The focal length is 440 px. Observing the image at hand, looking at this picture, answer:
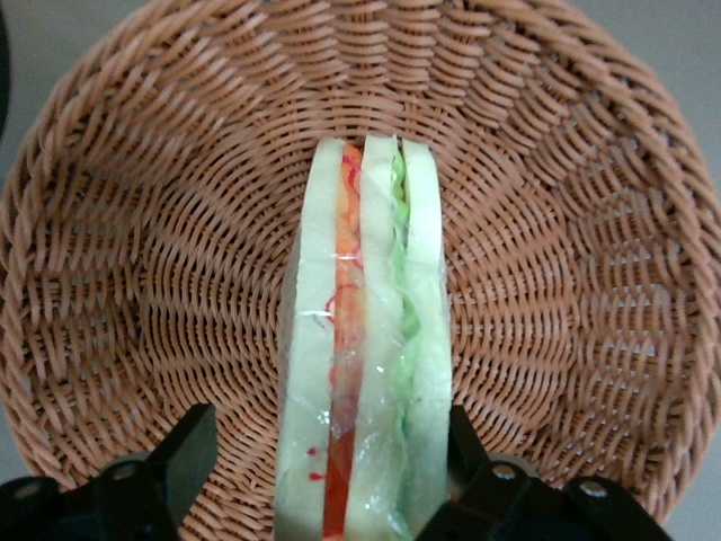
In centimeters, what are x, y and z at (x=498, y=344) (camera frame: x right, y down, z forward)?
(6.4, 3.2, 20.8)

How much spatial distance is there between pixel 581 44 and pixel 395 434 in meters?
0.143

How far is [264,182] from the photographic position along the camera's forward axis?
202mm

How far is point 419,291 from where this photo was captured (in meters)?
0.145

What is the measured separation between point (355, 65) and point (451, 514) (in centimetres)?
17.2

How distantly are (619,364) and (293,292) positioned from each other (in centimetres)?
14.9

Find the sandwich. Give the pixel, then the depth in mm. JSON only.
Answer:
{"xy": [366, 361], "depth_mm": 128}

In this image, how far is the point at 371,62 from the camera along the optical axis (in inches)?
7.21

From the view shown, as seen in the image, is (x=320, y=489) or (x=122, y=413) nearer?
(x=320, y=489)

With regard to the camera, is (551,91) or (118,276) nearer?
(551,91)

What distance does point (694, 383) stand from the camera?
0.164m

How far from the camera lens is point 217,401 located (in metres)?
0.221

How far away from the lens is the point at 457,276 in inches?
8.04

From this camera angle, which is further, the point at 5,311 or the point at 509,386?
the point at 509,386

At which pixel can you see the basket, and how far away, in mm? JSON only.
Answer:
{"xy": [147, 282], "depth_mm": 212}

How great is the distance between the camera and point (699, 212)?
0.158 metres

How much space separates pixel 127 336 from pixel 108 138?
0.097 meters

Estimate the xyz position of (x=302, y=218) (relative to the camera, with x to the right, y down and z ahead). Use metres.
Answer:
(-0.022, -0.021, 0.155)

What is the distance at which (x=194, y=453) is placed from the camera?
0.132 metres
